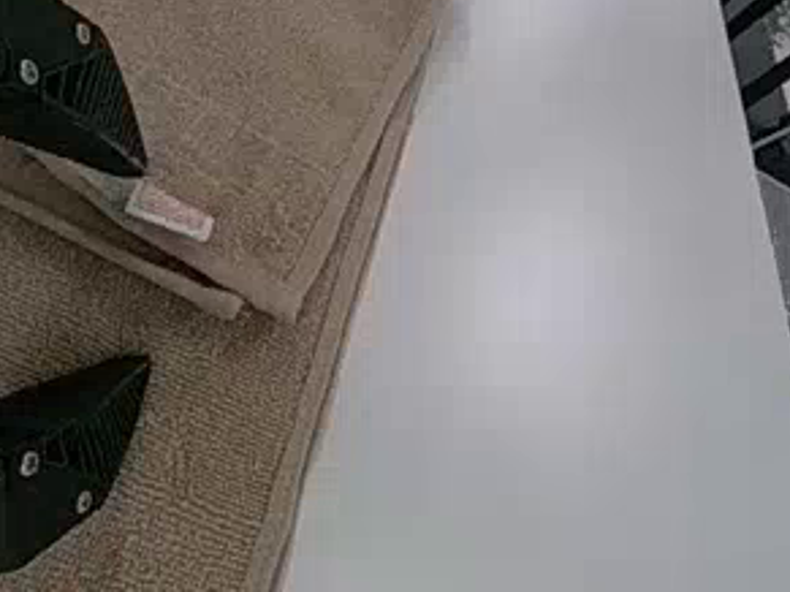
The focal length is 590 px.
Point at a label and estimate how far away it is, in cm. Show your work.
Location: (153, 205)
Endpoints: (131, 194), (212, 226)
Span in the image = √((212 - 131)² + (226 - 194)²) = 87 px
Actual span ≈ 2.6 cm
Depth = focal length · actual span / span in the image = 590 · 2.6 / 87 = 17.6 cm
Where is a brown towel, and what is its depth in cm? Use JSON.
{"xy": [267, 31], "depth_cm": 26.0}
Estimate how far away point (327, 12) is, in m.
0.278
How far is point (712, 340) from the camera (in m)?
0.325
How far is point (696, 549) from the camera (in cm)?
26.1
